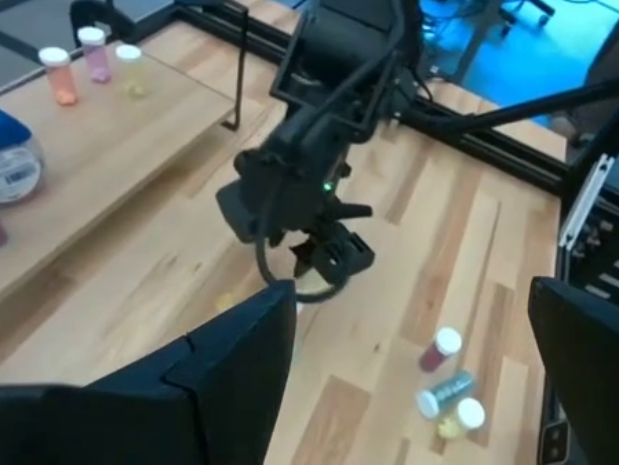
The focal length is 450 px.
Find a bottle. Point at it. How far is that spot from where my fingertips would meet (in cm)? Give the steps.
Where the fingertips would meet: pixel (414, 299), depth ≈ 11.0 cm
Bottle: pixel (54, 55), depth ≈ 48.2 cm
Ahead = object depth - fingertip depth = 48.2 - 11.0 = 37.2 cm
Right of the fingertips ≈ -35.8 cm
Down from the fingertips ≈ -19.9 cm
Straight-line distance = √(ahead² + right² + down²) = √(37.2² + (-35.8)² + (-19.9)²) = 55.3 cm
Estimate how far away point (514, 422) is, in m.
0.479
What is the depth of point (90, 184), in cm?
46.6
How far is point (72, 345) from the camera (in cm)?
40.7
